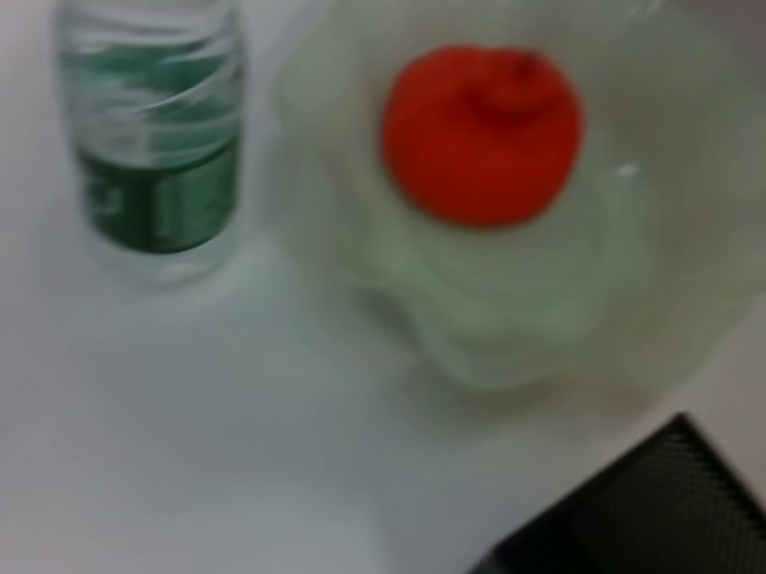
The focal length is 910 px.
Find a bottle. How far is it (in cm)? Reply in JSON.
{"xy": [147, 30], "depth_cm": 26.1}
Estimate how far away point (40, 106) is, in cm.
40.1
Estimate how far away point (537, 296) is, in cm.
39.0
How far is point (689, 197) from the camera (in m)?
0.402
